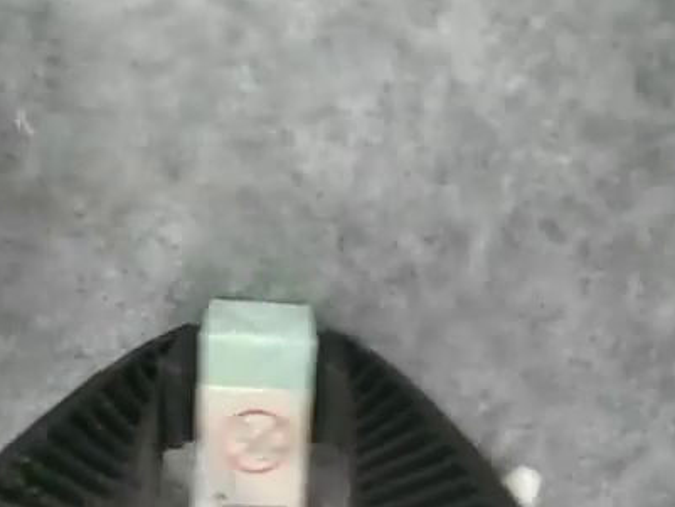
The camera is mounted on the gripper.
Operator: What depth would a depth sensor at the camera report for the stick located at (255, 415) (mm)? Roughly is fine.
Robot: 110 mm.
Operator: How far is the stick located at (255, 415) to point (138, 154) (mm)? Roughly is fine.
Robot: 42 mm.
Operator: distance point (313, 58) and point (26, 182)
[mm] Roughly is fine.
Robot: 47 mm.
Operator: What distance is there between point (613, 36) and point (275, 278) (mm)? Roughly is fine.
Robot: 62 mm.
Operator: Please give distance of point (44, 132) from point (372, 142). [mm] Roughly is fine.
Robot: 49 mm.
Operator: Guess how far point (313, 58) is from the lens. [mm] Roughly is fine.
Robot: 111 mm.
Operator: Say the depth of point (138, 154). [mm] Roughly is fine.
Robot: 111 mm.
